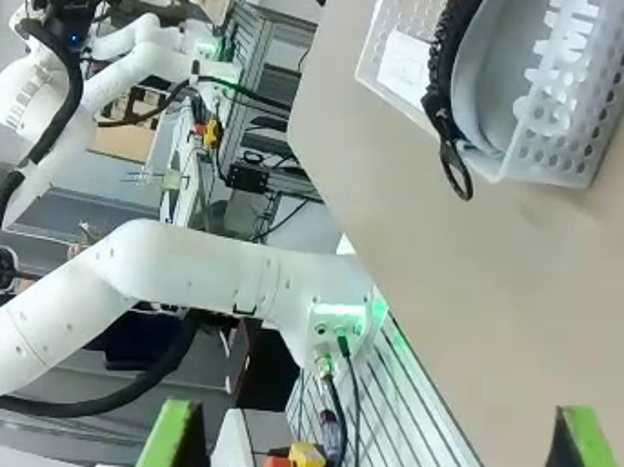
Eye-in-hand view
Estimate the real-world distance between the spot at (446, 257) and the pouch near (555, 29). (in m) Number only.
0.320
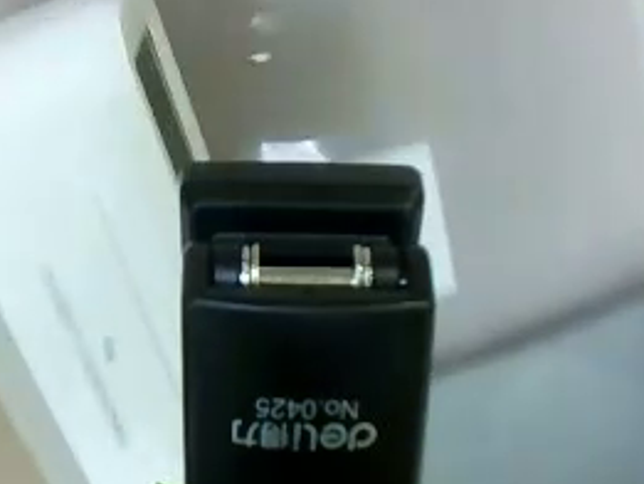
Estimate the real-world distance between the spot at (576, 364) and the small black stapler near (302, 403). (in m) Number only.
0.220
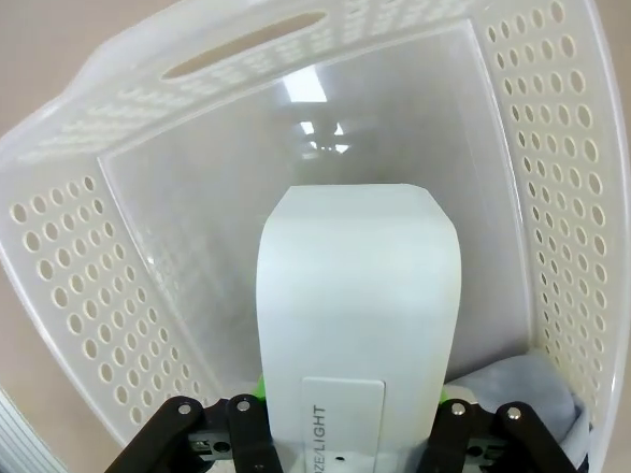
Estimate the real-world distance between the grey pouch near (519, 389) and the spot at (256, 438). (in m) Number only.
0.131
